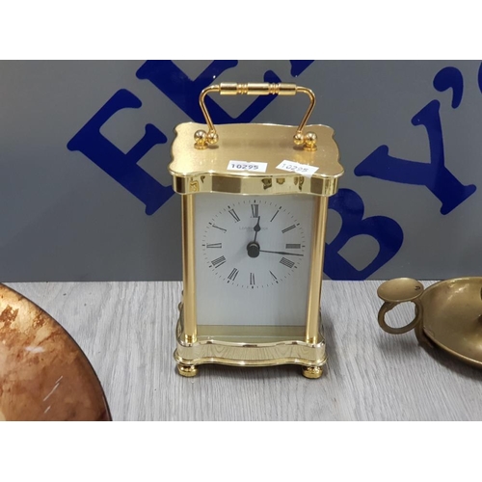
Question: How far from the camera would you say the brass carriage clock is?
Answer: ~58 cm

Question: Could you check if the clock top plate is closer to the camera than 120 cm? Yes or no?
Answer: yes

Question: Could you estimate how far the paper price tag at (297, 168) is from the camera?
Answer: ~55 cm

